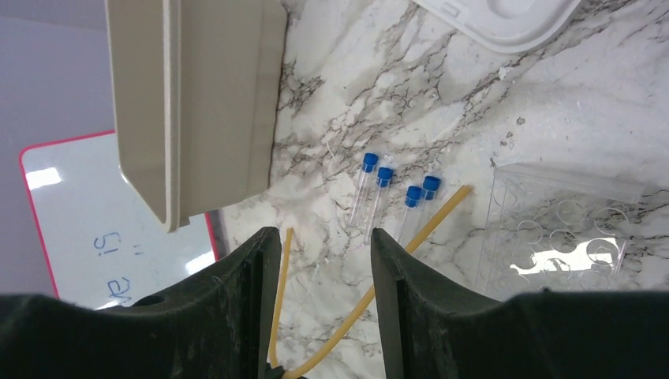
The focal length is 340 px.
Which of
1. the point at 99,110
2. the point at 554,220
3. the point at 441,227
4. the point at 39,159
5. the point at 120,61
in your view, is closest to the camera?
the point at 554,220

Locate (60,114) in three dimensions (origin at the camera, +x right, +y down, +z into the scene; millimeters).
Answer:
(-577, -160, 706)

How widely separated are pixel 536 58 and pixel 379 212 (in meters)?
0.186

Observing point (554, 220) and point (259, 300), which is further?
point (554, 220)

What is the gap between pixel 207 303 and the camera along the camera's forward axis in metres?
0.072

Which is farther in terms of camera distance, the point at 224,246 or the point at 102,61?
the point at 102,61

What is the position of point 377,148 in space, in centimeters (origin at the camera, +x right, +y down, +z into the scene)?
(4.0, -4.3, 33.6)

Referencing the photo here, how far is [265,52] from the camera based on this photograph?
0.388 m

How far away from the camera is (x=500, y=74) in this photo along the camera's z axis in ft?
0.802

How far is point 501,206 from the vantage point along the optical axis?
259 mm

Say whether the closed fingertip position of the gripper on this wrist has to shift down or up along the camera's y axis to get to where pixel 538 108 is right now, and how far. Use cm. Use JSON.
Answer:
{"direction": "up", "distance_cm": 7.5}

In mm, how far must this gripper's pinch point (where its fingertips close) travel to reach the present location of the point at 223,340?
76

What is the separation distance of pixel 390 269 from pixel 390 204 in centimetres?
24.3

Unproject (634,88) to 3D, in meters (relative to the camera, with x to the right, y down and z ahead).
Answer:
(0.171, -0.059, 0.194)

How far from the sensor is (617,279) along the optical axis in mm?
214

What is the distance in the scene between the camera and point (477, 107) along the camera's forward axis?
0.852 feet

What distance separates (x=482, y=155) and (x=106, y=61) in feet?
2.834

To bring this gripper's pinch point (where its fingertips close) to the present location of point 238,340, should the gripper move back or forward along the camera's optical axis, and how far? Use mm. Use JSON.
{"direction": "back", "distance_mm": 61}

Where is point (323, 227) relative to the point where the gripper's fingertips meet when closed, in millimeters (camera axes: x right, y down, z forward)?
(-10, 24, 265)

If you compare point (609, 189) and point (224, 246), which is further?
point (224, 246)

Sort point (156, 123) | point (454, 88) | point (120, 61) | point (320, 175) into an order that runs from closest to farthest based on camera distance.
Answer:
point (454, 88), point (320, 175), point (120, 61), point (156, 123)

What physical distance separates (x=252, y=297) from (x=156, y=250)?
579 mm

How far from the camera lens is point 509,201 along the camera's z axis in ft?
0.834

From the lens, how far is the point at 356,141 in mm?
354

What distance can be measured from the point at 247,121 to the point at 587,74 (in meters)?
0.326

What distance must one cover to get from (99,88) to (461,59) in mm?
813

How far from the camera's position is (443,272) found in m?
0.304
